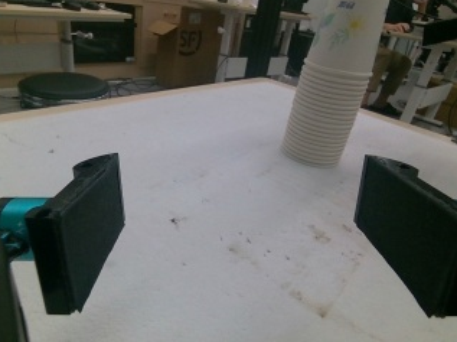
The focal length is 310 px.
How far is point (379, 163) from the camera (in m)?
0.096
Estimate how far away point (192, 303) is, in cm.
17.9
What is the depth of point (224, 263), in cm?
21.0
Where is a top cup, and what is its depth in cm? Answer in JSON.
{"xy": [346, 39], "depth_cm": 30.2}
